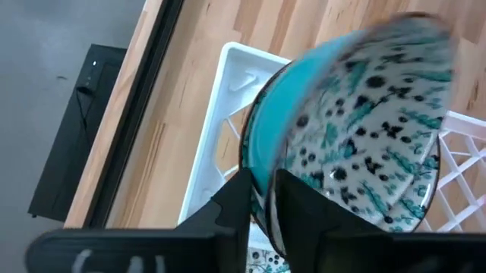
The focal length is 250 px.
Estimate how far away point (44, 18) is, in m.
1.03
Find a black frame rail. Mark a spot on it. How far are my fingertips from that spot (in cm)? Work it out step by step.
Where the fingertips would meet: pixel (267, 181), depth: about 11.0 cm
Black frame rail: pixel (139, 86), depth: about 30.3 cm
Ahead = object depth - fingertip depth = 30.3 - 11.0 = 19.3 cm
Right of the fingertips: about -14.1 cm
Down from the fingertips: about -8.3 cm
Distance = sqrt(ahead^2 + right^2 + down^2) = sqrt(19.3^2 + (-14.1)^2 + (-8.3)^2) = 25.3 cm
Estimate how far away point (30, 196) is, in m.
1.01
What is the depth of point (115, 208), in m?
0.30
